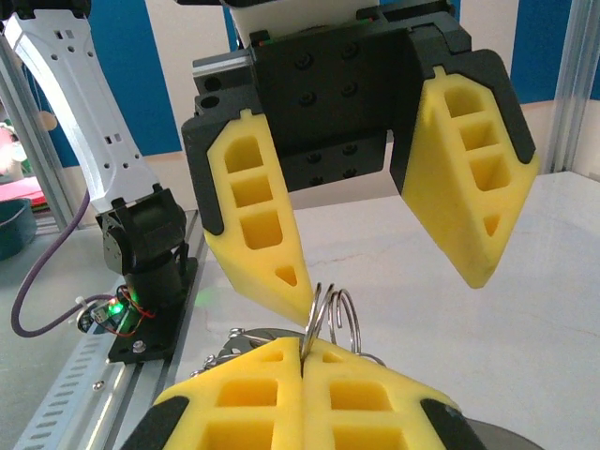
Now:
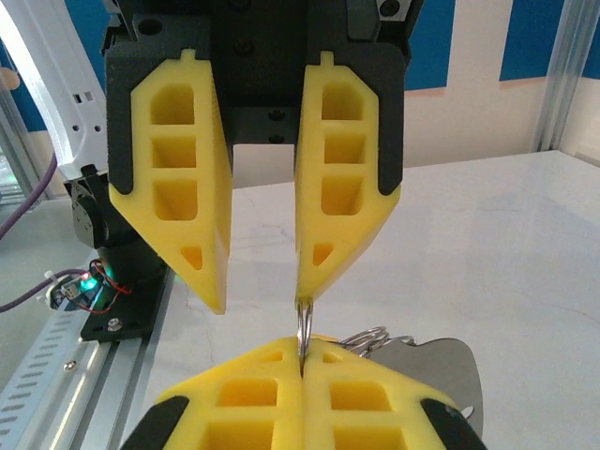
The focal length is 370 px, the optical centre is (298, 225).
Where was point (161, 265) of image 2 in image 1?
[183, 290]
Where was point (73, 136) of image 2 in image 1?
[104, 173]
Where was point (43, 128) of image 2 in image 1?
[76, 164]
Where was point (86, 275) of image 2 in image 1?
[113, 300]
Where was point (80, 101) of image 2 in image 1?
[110, 142]
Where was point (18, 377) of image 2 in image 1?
[51, 396]
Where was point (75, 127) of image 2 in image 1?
[106, 165]
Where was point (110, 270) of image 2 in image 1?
[135, 295]
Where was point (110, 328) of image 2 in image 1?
[134, 350]
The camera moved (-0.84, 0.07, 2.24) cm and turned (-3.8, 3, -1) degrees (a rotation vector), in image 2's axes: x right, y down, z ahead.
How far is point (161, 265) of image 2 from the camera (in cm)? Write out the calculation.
In image 1: (183, 290)
Lens distortion: small
Corrected for the turn = (183, 290) rotated by (3.8, -3, 1) degrees = (162, 264)
Disparity in x = 162 - 161 = 1 px, too small to triangulate
Depth by eye ≈ 43.6 cm
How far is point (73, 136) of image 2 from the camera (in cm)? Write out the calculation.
In image 1: (104, 173)
Lens distortion: small
Corrected for the turn = (104, 173) rotated by (3.8, -3, 1) degrees = (77, 142)
Disparity in y = 142 - 136 = 6 px, too small to triangulate
Depth by eye ≈ 33.2 cm
